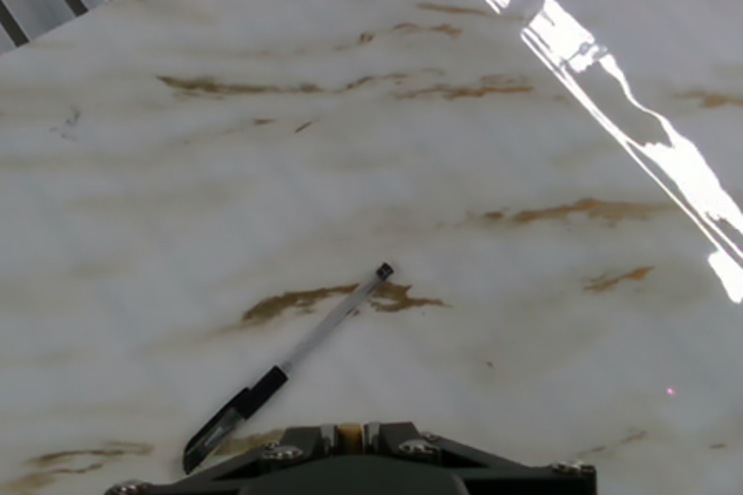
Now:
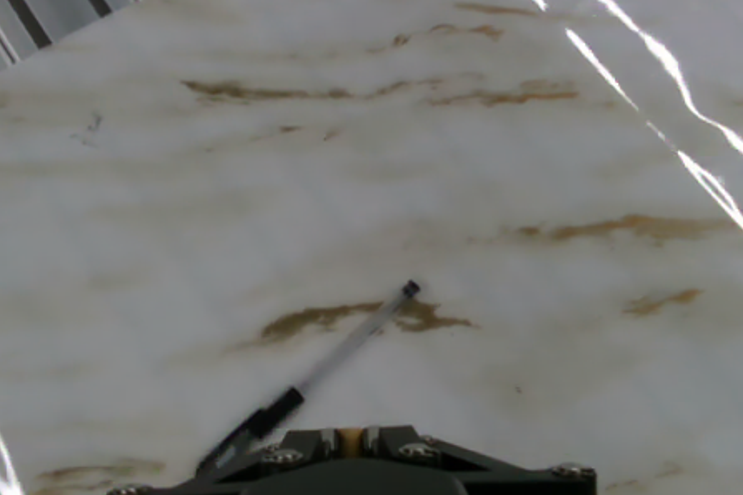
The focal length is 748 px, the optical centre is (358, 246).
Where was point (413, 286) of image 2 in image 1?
[386, 268]
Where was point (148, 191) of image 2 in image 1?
[128, 183]
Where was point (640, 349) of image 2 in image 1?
[598, 322]
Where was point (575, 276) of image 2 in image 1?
[537, 256]
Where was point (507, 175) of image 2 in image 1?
[471, 164]
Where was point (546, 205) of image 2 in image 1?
[507, 191]
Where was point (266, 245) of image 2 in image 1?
[245, 232]
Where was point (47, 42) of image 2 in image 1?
[24, 40]
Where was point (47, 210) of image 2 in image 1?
[28, 202]
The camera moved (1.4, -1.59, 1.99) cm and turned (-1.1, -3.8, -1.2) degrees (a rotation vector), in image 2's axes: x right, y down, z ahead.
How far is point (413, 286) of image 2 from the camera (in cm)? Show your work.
In image 1: (386, 268)
Lens distortion: small
With the camera's turn undone = (386, 268) rotated by (1.1, 3.8, 1.2) degrees = (436, 255)
Shift in y = 255 − 286 = -31 px
Pixels from centre = 255 − 246 = 9 px
Depth = (focal length × move down − pixels from centre × move ahead) / shift = (748 × (-1.59) − 9 × 1.99) / (-31) = (-1189.32 − 17.91) / (-31) = -1207.23 / (-31) = 38.9 cm
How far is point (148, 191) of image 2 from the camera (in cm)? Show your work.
In image 1: (128, 183)
Lens distortion: small
With the camera's turn undone = (128, 183) rotated by (1.1, 3.8, 1.2) degrees = (182, 166)
Shift in x = 182 − 148 = 34 px
Pixels from centre = 182 − 358 = -176 px
Depth = (focal length × move right − pixels from centre × move ahead) / shift = (748 × 1.4 − (-176) × 1.99) / 34 = (1047.2 − (-350.24)) / 34 = 1397.44 / 34 = 41.1 cm
